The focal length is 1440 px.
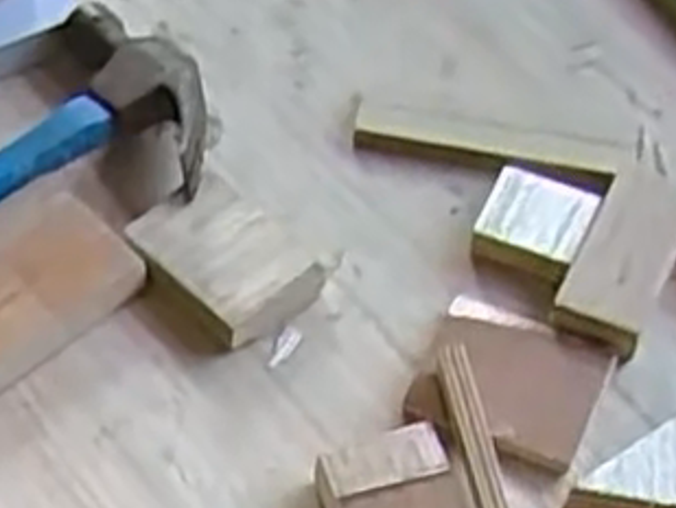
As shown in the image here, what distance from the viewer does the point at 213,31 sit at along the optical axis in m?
0.66

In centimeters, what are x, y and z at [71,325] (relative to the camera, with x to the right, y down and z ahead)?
(-10.2, 2.7, 54.9)

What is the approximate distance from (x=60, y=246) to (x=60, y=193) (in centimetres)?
3.2

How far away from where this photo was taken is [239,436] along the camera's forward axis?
525 mm

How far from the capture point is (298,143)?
2.020ft

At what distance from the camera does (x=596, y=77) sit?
0.65m

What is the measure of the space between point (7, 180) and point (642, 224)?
0.25 m

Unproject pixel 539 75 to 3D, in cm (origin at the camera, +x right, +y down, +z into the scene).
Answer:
(8.8, -7.8, 64.7)

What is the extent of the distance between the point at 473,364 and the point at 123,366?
13.2 cm

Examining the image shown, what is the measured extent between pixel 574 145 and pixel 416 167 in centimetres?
6.5

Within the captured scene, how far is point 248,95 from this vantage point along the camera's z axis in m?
0.64

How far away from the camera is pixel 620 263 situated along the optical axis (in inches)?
21.95

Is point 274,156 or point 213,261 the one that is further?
point 274,156

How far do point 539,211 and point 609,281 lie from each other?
0.04m

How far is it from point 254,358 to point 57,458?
8.4 cm

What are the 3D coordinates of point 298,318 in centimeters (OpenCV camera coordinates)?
(-1.5, 2.5, 55.7)

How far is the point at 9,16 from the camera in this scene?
0.62 metres

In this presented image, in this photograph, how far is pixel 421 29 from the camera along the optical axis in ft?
2.18

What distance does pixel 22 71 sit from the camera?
0.63 metres

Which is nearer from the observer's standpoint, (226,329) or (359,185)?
(226,329)
